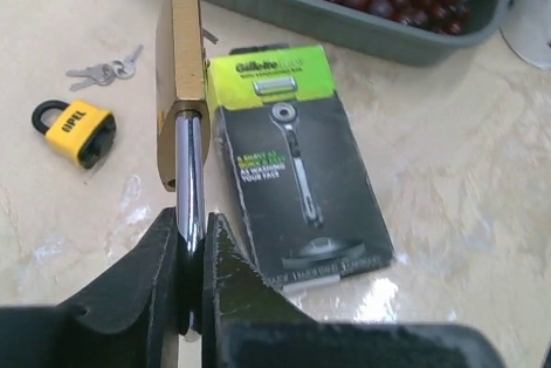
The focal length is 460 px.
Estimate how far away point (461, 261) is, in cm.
36.6
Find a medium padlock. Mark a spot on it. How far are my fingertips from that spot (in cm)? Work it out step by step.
Where the fingertips would meet: at (195, 221), depth ≈ 14.8 cm
Medium padlock: at (81, 135), depth ≈ 35.1 cm
Forward = object depth - fingertip depth = 35.1 - 14.8 = 20.3 cm
Right of the fingertips ≈ -9.9 cm
Down from the fingertips ≈ -3.2 cm
Distance = √(forward² + right² + down²) = √(20.3² + (-9.9)² + (-3.2)²) = 22.8 cm
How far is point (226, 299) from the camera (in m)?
0.075
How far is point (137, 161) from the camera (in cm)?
37.7
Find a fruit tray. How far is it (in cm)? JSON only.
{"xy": [261, 0], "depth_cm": 40.8}
